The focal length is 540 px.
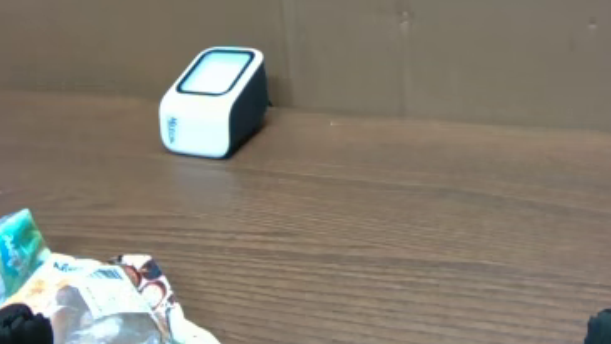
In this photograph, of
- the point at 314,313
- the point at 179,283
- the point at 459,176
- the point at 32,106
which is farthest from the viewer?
the point at 32,106

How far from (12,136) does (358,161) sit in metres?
0.457

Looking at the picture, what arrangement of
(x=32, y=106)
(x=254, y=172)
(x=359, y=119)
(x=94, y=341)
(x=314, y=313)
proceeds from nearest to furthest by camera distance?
1. (x=94, y=341)
2. (x=314, y=313)
3. (x=254, y=172)
4. (x=359, y=119)
5. (x=32, y=106)

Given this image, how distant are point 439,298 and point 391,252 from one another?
0.194ft

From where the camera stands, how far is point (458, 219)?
45.2cm

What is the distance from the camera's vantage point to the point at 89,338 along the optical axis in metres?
0.301

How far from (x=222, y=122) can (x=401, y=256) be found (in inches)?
9.80

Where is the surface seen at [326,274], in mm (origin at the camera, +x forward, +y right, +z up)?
(406, 16, -75)

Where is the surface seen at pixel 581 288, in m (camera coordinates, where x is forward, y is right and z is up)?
(0.367, 0.189, -0.079)

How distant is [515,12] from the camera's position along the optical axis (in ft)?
1.795

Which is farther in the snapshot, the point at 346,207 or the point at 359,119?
the point at 359,119

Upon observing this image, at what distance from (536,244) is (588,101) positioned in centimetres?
23.2

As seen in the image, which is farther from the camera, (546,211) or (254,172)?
(254,172)

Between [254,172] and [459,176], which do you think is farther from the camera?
[254,172]

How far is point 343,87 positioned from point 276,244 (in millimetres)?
285

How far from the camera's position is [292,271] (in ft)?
1.356

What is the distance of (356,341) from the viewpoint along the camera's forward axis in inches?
13.67

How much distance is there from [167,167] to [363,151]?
0.209 m

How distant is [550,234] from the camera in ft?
1.385

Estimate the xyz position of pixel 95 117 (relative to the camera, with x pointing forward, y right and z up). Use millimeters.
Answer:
(737, -281, 74)

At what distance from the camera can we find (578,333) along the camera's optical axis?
1.091 ft

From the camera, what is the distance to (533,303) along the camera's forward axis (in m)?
0.359

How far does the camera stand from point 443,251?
16.38 inches
